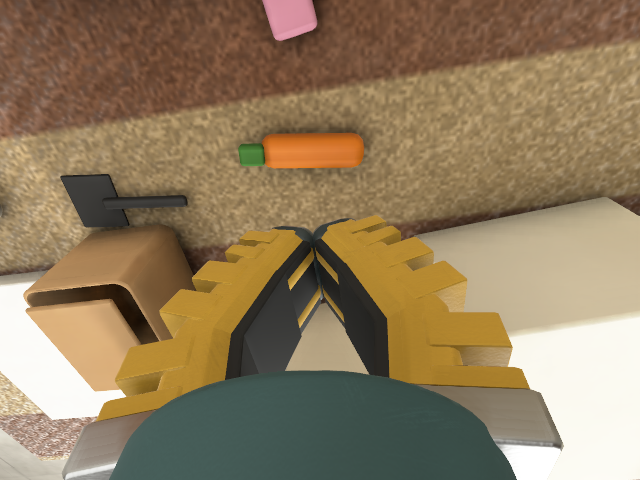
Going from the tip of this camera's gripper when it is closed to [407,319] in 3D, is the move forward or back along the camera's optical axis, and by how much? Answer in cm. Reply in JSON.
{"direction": "back", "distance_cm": 4.6}

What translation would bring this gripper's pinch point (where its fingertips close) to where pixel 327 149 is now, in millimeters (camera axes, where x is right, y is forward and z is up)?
(6, 112, 75)

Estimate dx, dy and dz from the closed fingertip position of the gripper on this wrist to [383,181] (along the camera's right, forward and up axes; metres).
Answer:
(0.052, 0.148, 0.059)

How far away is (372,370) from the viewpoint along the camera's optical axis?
0.09 meters

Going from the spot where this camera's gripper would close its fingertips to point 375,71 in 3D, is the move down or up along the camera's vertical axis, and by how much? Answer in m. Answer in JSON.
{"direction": "up", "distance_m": 0.126}

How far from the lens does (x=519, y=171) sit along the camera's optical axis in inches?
10.24

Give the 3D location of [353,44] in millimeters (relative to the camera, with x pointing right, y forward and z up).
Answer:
(22, 214, 128)

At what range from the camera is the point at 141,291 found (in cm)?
23.4

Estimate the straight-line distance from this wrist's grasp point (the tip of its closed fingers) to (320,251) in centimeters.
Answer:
1.4

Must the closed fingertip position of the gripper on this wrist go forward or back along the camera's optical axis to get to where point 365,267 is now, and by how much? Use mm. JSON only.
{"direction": "back", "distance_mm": 28}

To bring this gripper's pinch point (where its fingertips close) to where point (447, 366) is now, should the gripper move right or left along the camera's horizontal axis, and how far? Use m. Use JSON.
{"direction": "right", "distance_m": 0.024}

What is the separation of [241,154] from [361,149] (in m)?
0.08

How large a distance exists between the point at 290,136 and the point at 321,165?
30 mm

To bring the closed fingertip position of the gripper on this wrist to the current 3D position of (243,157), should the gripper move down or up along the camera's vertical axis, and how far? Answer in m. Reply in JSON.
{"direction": "up", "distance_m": 0.070}

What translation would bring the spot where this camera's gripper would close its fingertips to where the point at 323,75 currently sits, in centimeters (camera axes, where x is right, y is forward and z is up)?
(0.3, 10.6, 12.4)

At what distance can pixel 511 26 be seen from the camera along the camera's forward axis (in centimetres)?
20.8

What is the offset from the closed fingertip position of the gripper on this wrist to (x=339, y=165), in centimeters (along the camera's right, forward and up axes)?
(1.5, 12.0, 6.6)

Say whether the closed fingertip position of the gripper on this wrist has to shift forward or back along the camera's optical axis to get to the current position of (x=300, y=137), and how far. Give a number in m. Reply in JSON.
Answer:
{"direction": "forward", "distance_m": 0.113}

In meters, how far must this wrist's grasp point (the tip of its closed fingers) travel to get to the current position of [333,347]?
0.19

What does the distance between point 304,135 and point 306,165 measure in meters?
0.02
